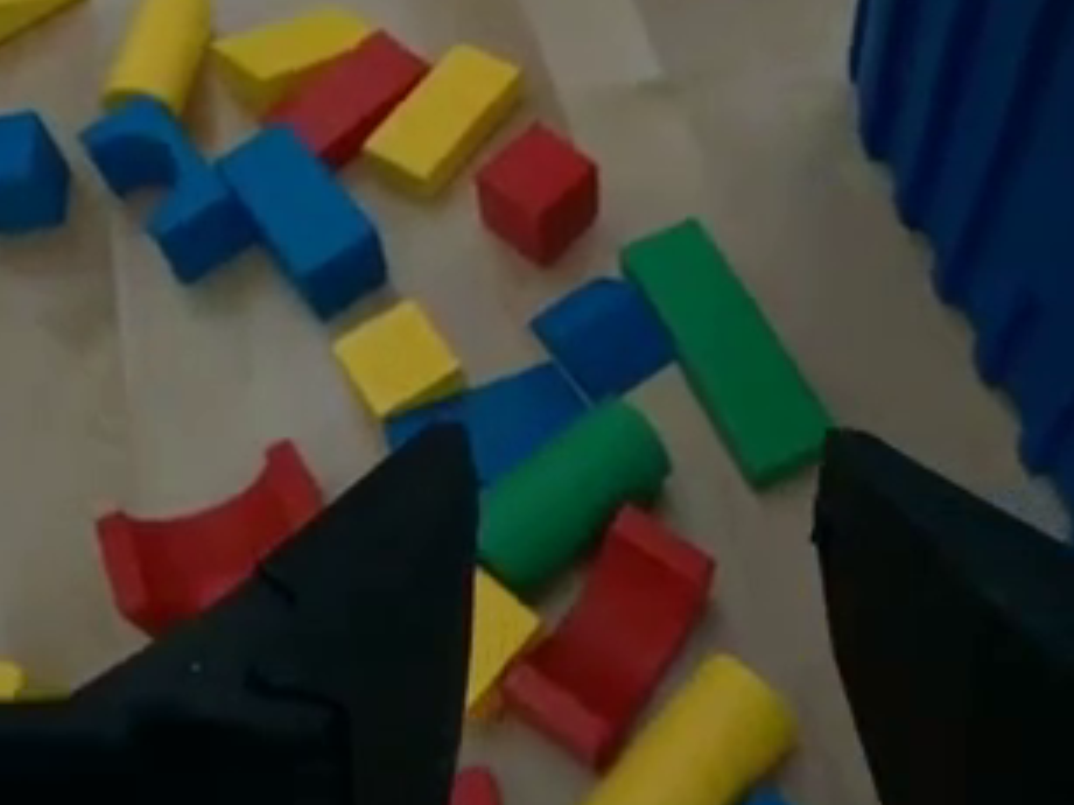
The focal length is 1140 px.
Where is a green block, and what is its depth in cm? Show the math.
Location: (764, 404)
Opposite edges: (662, 233), (798, 466)
Apparent span = sqrt((798 - 662)**2 + (466 - 233)**2) = 270 px
Actual span ~ 8.9 cm
Depth = focal length * actual span / apparent span = 1140 * 8.9 / 270 = 37.6 cm
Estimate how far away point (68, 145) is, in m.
0.432
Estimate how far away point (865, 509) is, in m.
0.089
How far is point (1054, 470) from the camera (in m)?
0.332
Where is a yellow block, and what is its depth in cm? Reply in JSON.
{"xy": [421, 145], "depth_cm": 40.6}
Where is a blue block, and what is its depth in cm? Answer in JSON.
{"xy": [1, 176], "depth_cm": 38.6}
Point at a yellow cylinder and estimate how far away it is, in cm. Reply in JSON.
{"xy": [715, 740], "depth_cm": 27.5}
